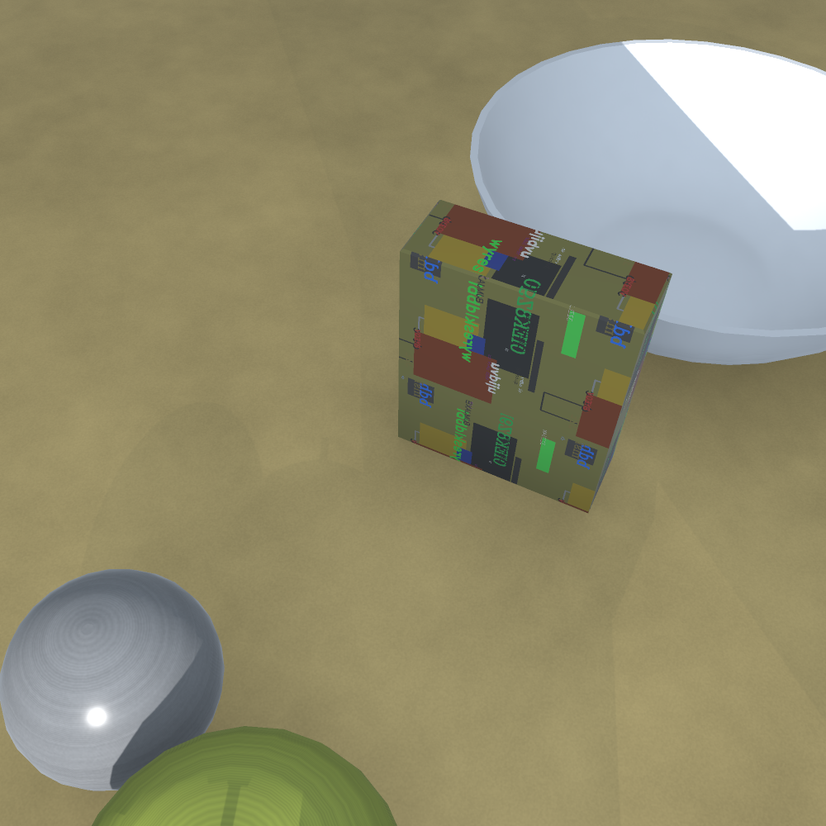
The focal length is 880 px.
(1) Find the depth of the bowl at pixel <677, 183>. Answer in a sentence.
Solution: The bowl at pixel <677, 183> has a depth from the camera of 41.2 centimetres.
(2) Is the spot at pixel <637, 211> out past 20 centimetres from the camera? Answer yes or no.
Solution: yes
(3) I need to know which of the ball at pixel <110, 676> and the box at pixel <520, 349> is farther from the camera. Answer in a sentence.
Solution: Comparing the ball at pixel <110, 676> with the box at pixel <520, 349>, the object at greater depth is the box.
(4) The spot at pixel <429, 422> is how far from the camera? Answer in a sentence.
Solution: Seen from the camera, the spot at pixel <429, 422> lies at a depth of 30.9 centimetres.
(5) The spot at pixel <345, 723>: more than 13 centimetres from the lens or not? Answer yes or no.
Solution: yes
